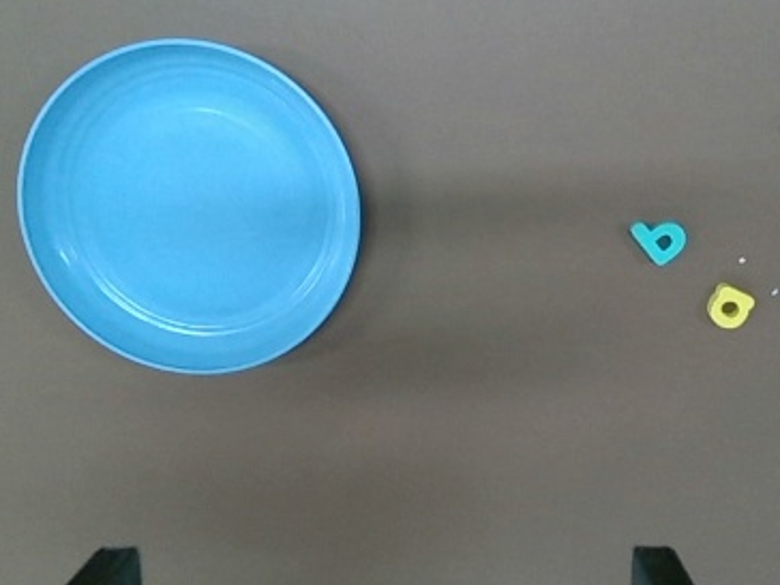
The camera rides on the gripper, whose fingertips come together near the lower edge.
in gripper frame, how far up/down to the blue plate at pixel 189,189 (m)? up 0.070
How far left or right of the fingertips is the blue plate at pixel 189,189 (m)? left 0.141
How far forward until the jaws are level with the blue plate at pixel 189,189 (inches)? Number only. 13.3
